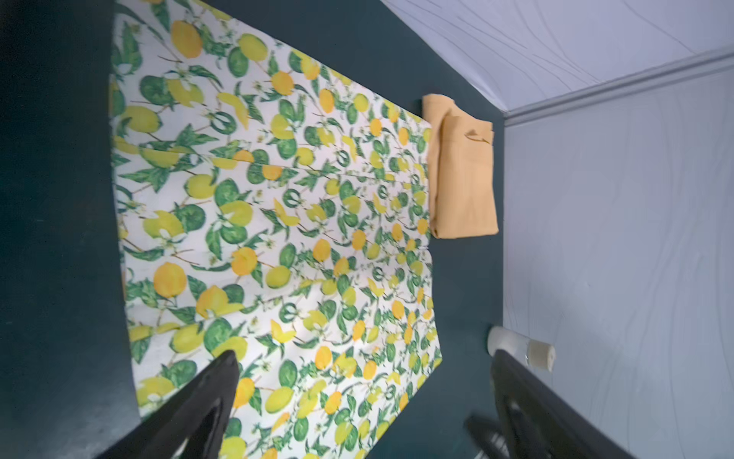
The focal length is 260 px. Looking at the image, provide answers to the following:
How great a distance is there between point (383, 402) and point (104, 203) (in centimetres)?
34.7

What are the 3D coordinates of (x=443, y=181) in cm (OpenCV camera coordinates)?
(12.5, -6.0, 40.3)

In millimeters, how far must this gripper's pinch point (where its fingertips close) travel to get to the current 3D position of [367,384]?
263

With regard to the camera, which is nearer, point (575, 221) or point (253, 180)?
point (253, 180)

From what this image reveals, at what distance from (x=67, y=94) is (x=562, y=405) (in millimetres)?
285

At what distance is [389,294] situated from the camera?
34.5cm

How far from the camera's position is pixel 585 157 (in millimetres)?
545

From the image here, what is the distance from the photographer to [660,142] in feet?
1.55

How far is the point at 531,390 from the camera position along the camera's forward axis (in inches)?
2.92

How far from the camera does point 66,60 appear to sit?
16.3cm

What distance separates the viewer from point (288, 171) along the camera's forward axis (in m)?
0.26

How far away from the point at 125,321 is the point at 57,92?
0.468 ft

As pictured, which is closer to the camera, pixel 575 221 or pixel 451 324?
pixel 451 324

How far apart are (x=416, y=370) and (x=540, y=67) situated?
1.792ft

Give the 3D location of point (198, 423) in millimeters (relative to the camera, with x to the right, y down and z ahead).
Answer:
(-47, 54, 74)

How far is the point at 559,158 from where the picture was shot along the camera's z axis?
0.58 m

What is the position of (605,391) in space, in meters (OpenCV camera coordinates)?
(0.473, 0.308, 0.503)

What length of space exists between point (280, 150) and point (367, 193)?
0.12 m

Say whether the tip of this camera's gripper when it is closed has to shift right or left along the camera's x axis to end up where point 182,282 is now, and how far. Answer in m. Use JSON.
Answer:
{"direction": "left", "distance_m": 0.138}

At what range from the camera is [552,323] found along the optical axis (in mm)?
565

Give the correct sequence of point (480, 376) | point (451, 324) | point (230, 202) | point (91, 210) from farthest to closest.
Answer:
point (480, 376) > point (451, 324) > point (230, 202) > point (91, 210)

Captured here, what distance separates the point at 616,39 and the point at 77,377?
0.73 m

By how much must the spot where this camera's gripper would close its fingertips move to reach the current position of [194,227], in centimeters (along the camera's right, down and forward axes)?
(-13.3, -4.8, 11.1)

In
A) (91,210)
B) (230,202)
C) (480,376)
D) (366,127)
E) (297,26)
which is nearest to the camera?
(91,210)

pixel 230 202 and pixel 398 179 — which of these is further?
pixel 398 179

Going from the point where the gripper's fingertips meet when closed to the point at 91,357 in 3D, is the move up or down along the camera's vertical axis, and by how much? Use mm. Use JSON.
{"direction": "down", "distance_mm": 31}

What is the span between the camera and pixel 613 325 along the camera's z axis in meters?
0.50
